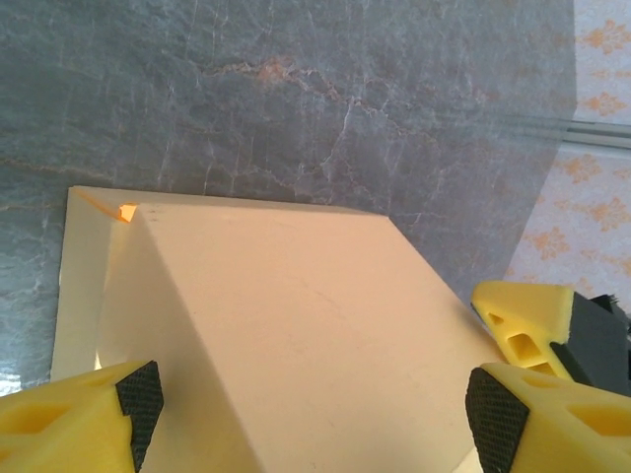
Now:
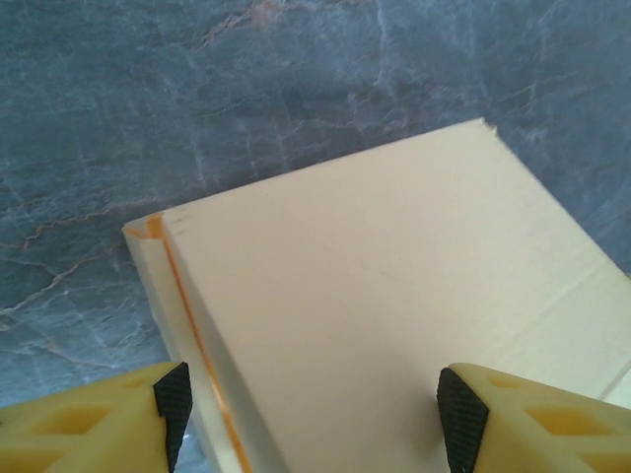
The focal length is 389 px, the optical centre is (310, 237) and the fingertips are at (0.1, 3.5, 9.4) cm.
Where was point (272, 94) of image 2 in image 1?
[246, 137]
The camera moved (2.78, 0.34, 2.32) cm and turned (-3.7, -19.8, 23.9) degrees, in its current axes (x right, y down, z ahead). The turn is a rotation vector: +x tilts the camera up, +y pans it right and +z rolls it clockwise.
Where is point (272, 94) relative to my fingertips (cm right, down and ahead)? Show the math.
Match in image 1: (246, 137)
Lens distortion: small
Without the rotation = (246, 137) rotated by (3.7, 19.8, -23.9) degrees = (337, 119)
Parallax in x = 337 - 272 = 65 px
Pixels from centre = 337 - 310 = 27 px
Depth = (focal length × move right - pixels from centre × move ahead) / parallax = (389 × 2.78 - 27 × 2.32) / 65 = (1081.42 - 62.64) / 65 = 1018.78 / 65 = 15.7 cm
Right of the camera = (x - centre x) × depth / focal length = (272 - 310) × 15.7 / 389 = -1.5 cm
Down from the camera = (y - centre y) × depth / focal length = (94 - 237) × 15.7 / 389 = -5.8 cm
Offset = (right, down, depth) - fingertips = (-1.5, -5.8, 15.7) - (0.1, 3.5, 9.4) = (-1.6, -9.3, 6.3) cm
Between the fingers? no
